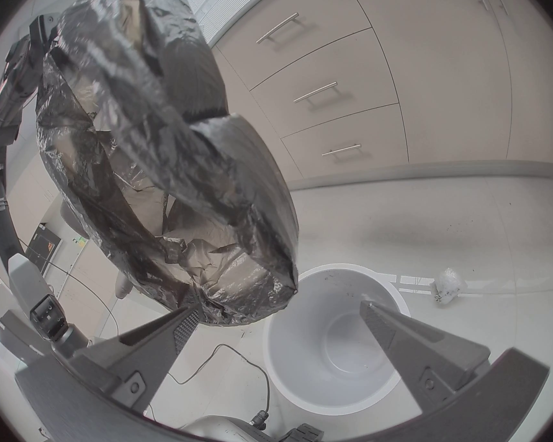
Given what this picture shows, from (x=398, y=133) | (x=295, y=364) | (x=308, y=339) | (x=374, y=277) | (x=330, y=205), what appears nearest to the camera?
(x=374, y=277)

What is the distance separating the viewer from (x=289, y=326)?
0.30 m

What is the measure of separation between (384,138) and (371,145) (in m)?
0.06

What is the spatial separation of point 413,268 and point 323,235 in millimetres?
340

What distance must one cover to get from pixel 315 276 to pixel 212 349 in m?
0.59

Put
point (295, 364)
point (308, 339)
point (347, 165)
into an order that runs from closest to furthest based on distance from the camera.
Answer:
point (295, 364) < point (308, 339) < point (347, 165)

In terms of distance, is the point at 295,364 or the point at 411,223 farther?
the point at 411,223

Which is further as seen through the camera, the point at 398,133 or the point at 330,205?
the point at 330,205

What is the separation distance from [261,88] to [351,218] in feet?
1.92

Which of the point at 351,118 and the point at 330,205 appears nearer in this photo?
the point at 351,118

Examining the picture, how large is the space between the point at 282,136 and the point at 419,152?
505 millimetres

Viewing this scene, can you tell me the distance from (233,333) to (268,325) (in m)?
0.41

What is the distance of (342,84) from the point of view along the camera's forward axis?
382mm

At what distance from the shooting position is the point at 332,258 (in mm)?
556

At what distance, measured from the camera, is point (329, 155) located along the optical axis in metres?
0.61

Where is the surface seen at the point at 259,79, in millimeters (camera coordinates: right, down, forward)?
(-57, -482, 459)

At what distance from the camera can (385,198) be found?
0.58 meters

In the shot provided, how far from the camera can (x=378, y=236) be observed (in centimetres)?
50.6

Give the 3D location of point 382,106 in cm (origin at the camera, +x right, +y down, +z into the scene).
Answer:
(31.2, -33.6, 37.9)

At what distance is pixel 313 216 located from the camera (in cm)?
74.4

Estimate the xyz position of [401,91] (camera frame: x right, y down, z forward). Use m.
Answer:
(0.344, -0.356, 0.314)

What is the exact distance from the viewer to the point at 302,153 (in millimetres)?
662

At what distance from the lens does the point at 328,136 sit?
1.794ft
